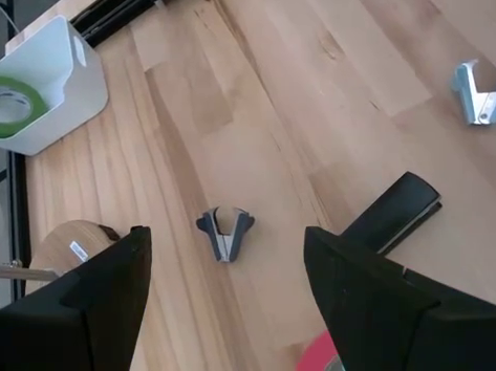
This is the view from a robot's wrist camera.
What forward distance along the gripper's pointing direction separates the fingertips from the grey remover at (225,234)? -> Roughly 8.9 in ahead of the tips.
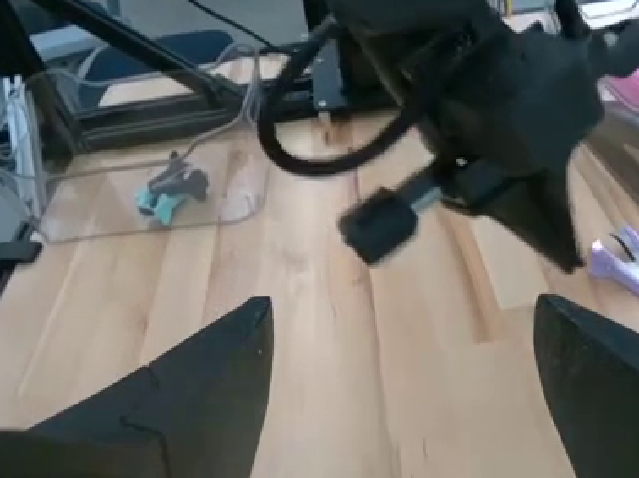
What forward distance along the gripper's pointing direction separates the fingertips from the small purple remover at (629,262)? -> Roughly 11.5 in ahead of the tips.
